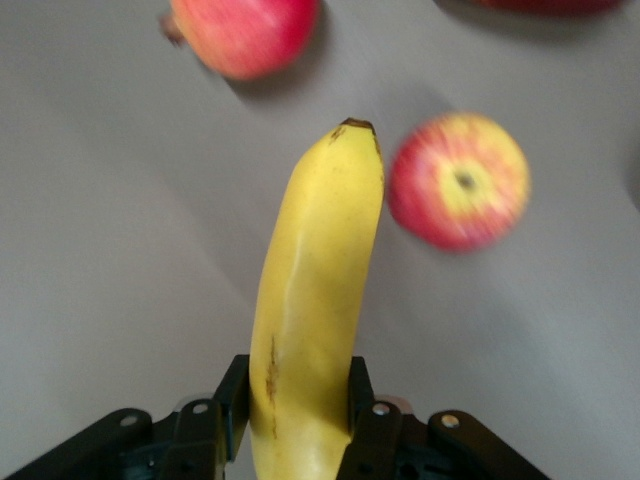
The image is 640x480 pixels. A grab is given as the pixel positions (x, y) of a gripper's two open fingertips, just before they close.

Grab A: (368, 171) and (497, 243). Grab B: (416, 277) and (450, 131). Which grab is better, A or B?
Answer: A

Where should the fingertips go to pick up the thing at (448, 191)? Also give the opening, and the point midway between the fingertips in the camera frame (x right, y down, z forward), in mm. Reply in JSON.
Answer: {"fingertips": [[424, 255], [473, 101]], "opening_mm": 90, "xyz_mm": [71, -36, 221]}

